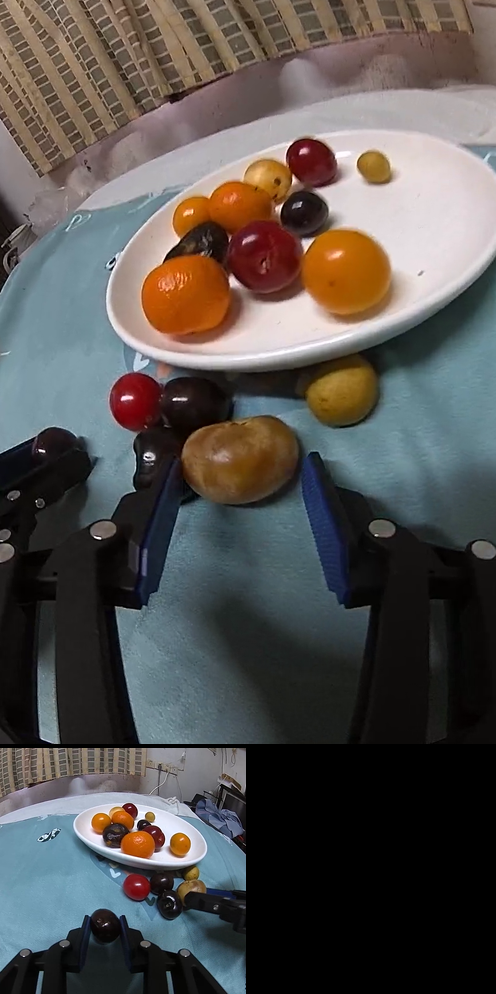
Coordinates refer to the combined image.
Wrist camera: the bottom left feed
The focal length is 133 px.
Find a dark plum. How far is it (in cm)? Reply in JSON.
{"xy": [104, 928], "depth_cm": 10.4}
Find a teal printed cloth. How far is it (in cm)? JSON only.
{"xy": [28, 882], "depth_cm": 16.4}
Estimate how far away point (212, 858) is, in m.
0.196
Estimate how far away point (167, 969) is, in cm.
6.3
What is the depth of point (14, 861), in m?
0.194
